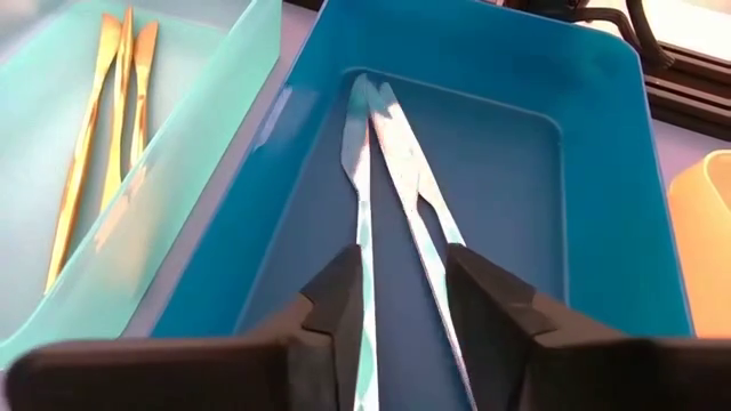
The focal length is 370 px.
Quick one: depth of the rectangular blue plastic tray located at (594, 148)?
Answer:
222mm
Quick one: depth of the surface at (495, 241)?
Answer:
216mm
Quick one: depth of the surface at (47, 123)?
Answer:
226mm
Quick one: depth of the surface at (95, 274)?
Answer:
138mm
